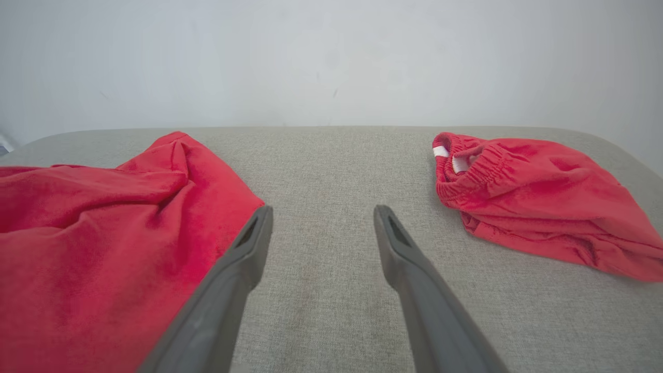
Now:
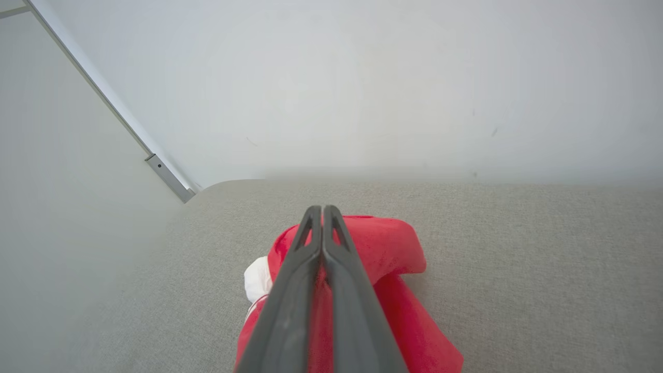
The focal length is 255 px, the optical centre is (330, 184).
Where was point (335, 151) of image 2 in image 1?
[202, 106]
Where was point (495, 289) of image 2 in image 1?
[303, 170]
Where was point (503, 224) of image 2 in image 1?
[321, 139]
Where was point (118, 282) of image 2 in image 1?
out of view
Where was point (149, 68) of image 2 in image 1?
out of view
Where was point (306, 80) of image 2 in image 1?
[169, 25]
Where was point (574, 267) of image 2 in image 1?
[357, 156]
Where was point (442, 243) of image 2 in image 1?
[273, 151]
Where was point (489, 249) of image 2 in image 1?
[306, 151]
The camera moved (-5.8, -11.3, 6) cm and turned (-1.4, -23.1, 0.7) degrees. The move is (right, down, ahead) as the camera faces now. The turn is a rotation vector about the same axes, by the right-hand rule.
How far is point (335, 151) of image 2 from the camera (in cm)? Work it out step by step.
Match in image 1: (202, 106)
Lens distortion: small
With the camera's turn undone = (202, 106) rotated by (1.4, 23.1, -0.7) degrees = (313, 109)
Disparity in y = 109 − 151 = -42 px
Pixels from centre = 109 − 184 = -75 px
Depth = (focal length × move down − pixels from centre × move ahead) / disparity = (255 × (-11.3) − (-75) × 6) / (-42) = (-2881.5 − (-450)) / (-42) = -2431.5 / (-42) = 57.9 cm
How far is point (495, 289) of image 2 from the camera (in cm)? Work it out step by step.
Match in image 1: (303, 170)
Lens distortion: small
With the camera's turn undone = (303, 170) rotated by (1.4, 23.1, -0.7) degrees = (408, 163)
Disparity in y = 163 − 289 = -126 px
Pixels from centre = 163 − 184 = -21 px
Depth = (focal length × move down − pixels from centre × move ahead) / disparity = (255 × (-11.3) − (-21) × 6) / (-126) = (-2881.5 − (-126)) / (-126) = -2755.5 / (-126) = 21.9 cm
